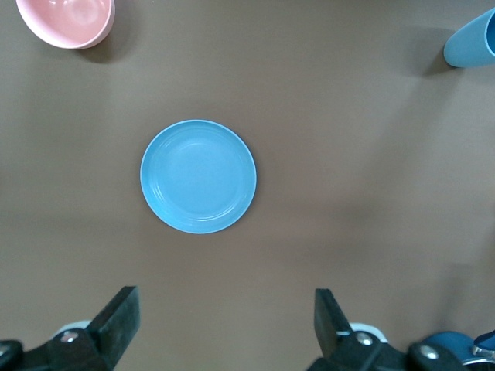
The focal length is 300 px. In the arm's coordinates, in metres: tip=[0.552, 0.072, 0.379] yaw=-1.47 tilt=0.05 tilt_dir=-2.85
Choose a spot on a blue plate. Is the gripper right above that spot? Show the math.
Blue plate: at (198, 170)
Spot straight below the gripper: (239, 185)
Error right in the picture ≈ -0.073 m
Error up in the picture ≈ 0.028 m
Picture right, in the arm's axes = (cos(yaw), sin(yaw)) = (cos(-1.47), sin(-1.47)) = (0.101, -0.995)
Picture up, in the arm's axes = (-sin(yaw), cos(yaw)) = (0.995, 0.101)
Move = error right * picture right + error up * picture up = -0.073 * (0.101, -0.995) + 0.028 * (0.995, 0.101) = (0.020, 0.075) m
Goal = tip + move = (0.552, 0.072) + (0.020, 0.075) = (0.572, 0.147) m
Distance to move = sqrt(0.020^2 + 0.075^2) = 0.078 m
Lined up (within 0.02 m)? 0.078 >= 0.02, so no
